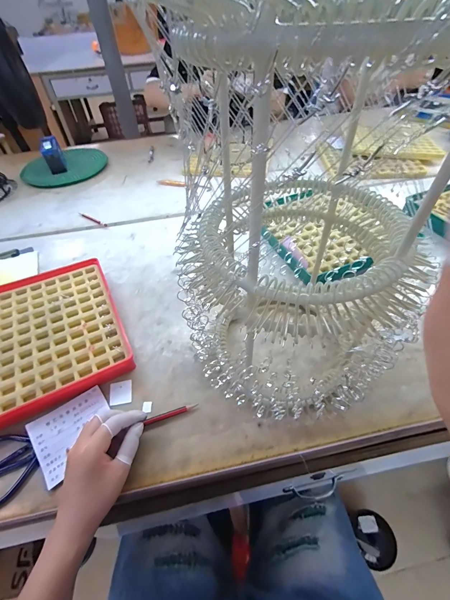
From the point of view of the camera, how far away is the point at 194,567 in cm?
43.0

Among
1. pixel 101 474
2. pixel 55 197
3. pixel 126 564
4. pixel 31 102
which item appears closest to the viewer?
pixel 101 474

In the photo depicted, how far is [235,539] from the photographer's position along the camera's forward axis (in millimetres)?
450

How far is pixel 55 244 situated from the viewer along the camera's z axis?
0.64m

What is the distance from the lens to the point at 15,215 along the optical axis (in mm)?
679

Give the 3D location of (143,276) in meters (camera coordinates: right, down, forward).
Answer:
(-0.167, -0.047, 0.573)

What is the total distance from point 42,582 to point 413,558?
37.99 inches

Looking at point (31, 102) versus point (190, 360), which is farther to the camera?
point (31, 102)

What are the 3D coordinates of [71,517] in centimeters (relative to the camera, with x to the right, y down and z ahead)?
(-15.3, 21.8, 28.0)

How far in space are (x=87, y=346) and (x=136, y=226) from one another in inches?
14.04

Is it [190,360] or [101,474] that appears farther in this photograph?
[190,360]

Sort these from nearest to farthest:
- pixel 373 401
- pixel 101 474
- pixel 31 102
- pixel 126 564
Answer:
pixel 101 474 → pixel 373 401 → pixel 126 564 → pixel 31 102

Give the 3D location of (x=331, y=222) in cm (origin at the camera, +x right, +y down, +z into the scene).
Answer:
(13.7, -10.0, 36.1)

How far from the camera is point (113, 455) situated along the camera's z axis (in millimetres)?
310

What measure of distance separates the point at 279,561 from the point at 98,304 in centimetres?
49.5

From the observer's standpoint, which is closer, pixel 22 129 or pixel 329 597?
pixel 329 597

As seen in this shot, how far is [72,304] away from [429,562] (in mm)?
1091

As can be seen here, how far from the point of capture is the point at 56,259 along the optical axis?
0.61 meters

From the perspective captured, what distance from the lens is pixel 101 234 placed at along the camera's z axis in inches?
26.05

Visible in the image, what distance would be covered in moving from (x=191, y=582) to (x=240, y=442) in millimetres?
239

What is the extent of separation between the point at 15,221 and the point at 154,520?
689 millimetres

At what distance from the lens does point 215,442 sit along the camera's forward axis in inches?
15.04

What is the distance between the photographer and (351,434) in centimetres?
35.5
